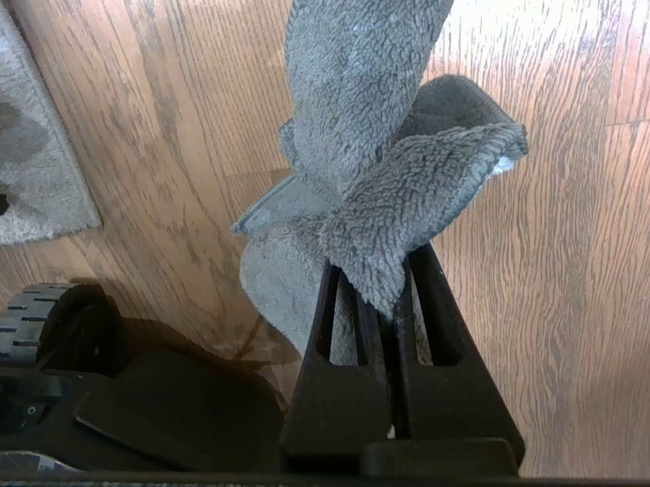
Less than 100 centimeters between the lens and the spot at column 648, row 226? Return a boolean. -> True
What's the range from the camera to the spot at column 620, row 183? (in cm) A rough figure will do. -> Roughly 44 centimeters from the viewpoint.
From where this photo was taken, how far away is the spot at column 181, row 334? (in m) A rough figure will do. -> Around 0.55 meters.
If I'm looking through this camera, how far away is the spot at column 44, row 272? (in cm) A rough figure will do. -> Its depth is about 52 centimeters.
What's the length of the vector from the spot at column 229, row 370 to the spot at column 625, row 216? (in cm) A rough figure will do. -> I'd say 51 centimeters.
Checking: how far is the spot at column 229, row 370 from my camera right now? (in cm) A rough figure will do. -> Its depth is about 57 centimeters.
